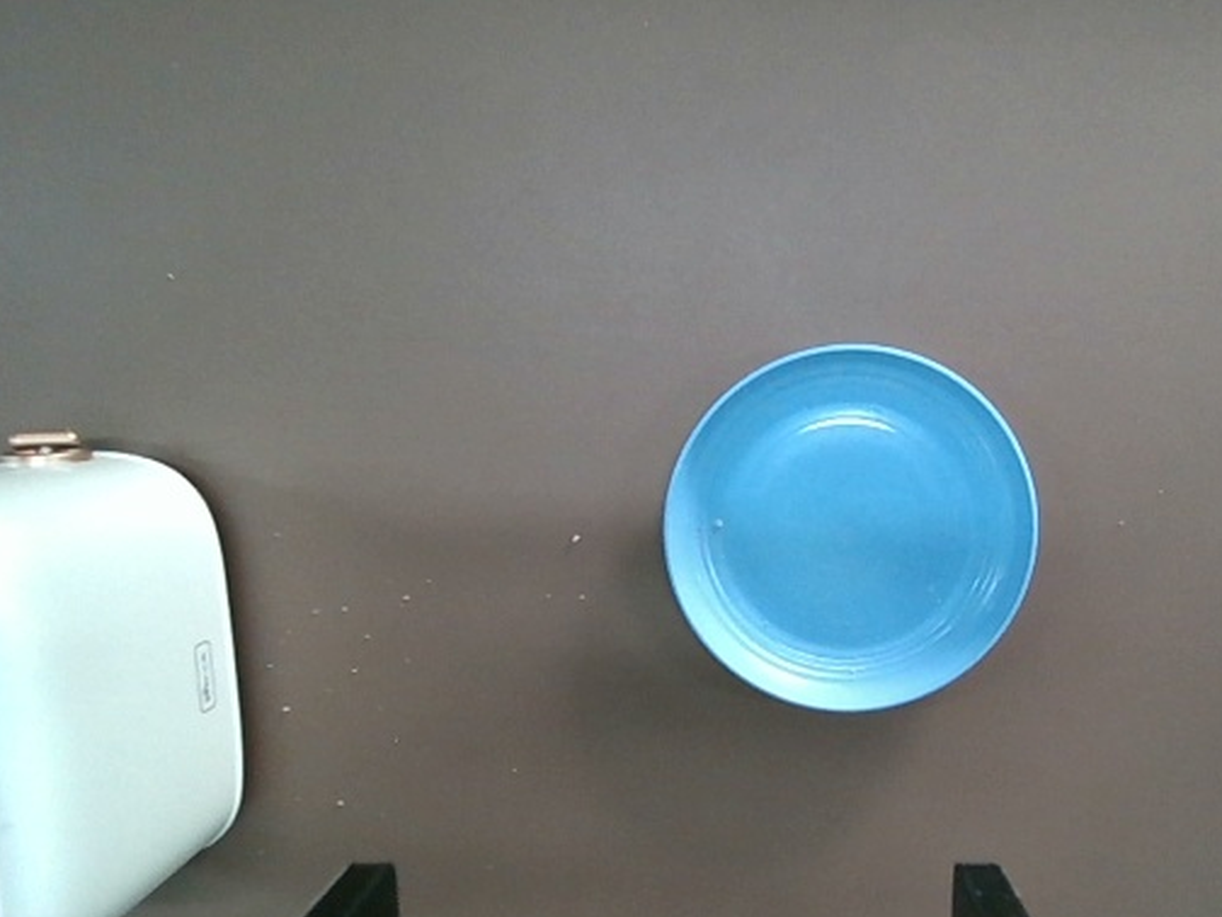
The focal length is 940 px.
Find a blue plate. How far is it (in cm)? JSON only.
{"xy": [852, 503], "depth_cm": 51.4}
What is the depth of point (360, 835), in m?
0.556
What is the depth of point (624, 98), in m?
0.487
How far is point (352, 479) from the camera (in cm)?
52.0
